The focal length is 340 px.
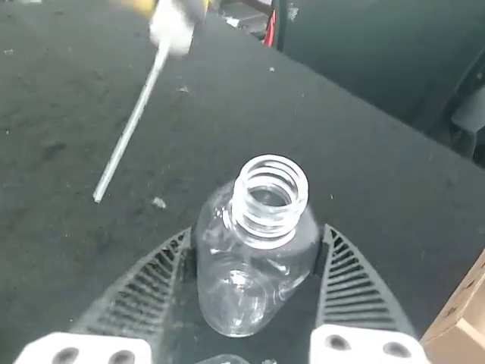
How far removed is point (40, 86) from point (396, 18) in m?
0.558

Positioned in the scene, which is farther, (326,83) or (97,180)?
(326,83)

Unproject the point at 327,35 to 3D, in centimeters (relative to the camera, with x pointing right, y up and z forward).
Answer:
(17.7, 27.9, 68.4)

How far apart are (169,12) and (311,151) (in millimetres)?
215

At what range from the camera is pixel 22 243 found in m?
0.252

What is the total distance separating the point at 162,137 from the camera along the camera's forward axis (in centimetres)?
33.8

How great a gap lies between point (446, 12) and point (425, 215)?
405 millimetres

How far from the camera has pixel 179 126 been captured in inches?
13.82

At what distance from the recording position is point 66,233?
262mm

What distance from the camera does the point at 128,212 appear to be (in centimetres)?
28.1

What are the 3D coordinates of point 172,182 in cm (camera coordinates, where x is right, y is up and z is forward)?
(-5.8, -0.5, 30.5)

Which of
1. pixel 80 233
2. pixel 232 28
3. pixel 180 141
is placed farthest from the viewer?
pixel 232 28

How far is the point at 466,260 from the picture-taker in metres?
0.303

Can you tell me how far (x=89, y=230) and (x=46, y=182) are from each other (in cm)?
6.1

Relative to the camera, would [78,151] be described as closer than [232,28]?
Yes

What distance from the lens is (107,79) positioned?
387 mm

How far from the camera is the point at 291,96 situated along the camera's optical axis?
41.8 cm
